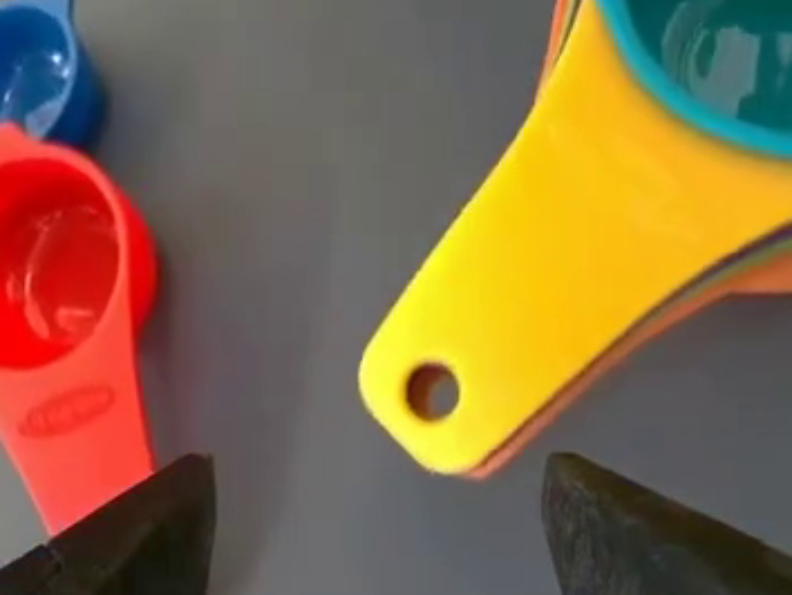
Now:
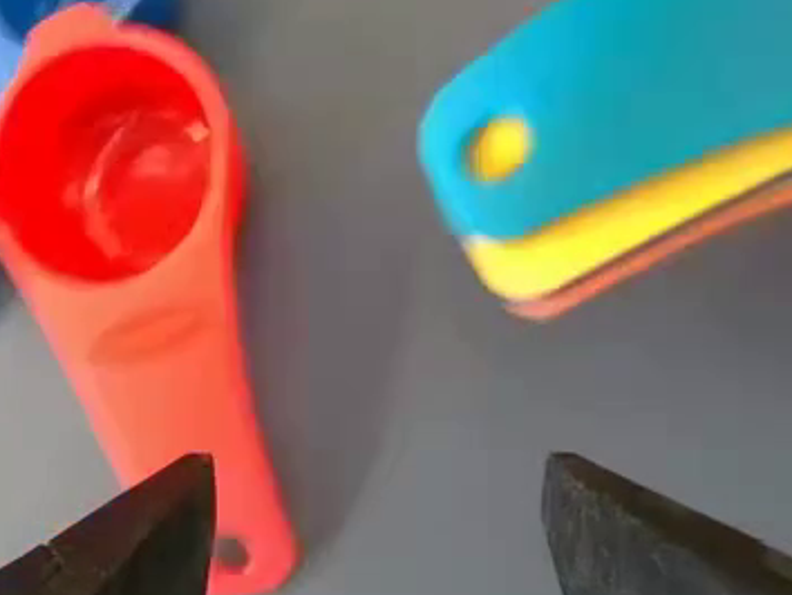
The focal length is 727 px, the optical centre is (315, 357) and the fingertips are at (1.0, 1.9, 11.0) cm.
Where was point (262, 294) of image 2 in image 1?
[177, 368]
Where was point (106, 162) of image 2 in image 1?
[38, 257]
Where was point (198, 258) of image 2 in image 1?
[107, 344]
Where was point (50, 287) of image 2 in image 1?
out of view
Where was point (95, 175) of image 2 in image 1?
[29, 268]
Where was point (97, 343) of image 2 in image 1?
[27, 418]
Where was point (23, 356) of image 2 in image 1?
out of view
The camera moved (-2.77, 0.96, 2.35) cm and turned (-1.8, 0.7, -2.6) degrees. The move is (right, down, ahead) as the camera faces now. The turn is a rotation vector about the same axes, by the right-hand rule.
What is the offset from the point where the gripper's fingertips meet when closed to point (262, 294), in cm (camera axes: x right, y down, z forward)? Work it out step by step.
Match in image 1: (177, 368)
Lens distortion: small
Corrected for the turn = (177, 368) rotated by (1.8, -0.7, 2.6) degrees = (168, 339)
Shift in x = 168 − 262 = -94 px
Pixels from centre = 168 − 315 = -147 px
Depth = (focal length × move right − pixels from centre × move ahead) ÷ shift = (727 × (-2.77) − (-147) × 2.35) ÷ (-94) = (-2013.79 − (-345.45)) ÷ (-94) = -1668.34 ÷ (-94) = 17.7 cm
Right of the camera = (x − centre x) × depth ÷ focal length = (262 − 315) × 17.7 ÷ 727 = -1.3 cm
Down from the camera = (y − centre y) × depth ÷ focal length = (294 − 357) × 17.7 ÷ 727 = -1.5 cm
From the fingertips = (right, down, depth) − fingertips = (-1.3, -1.5, 17.7) − (1.0, 1.9, 11.0) = (-2.3, -3.4, 6.7) cm
Between the fingers? no
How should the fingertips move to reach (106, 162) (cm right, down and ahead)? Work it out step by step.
Match in image 1: (38, 257)
Lens distortion: small
Corrected for the turn = (38, 257) rotated by (1.8, -0.7, 2.6) degrees = (32, 220)
Shift in x = 32 − 106 = -74 px
Pixels from centre = 32 − 315 = -283 px
Depth = (focal length × move right − pixels from centre × move ahead) ÷ shift = (727 × (-2.77) − (-283) × 2.35) ÷ (-74) = (-2013.79 − (-665.05)) ÷ (-74) = -1348.74 ÷ (-74) = 18.2 cm
Right of the camera = (x − centre x) × depth ÷ focal length = (106 − 315) × 18.2 ÷ 727 = -5.2 cm
Down from the camera = (y − centre y) × depth ÷ focal length = (162 − 357) × 18.2 ÷ 727 = -4.9 cm
From the fingertips = (right, down, depth) − fingertips = (-5.2, -4.9, 18.2) − (1.0, 1.9, 11.0) = (-6.2, -6.8, 7.2) cm
Between the fingers? no
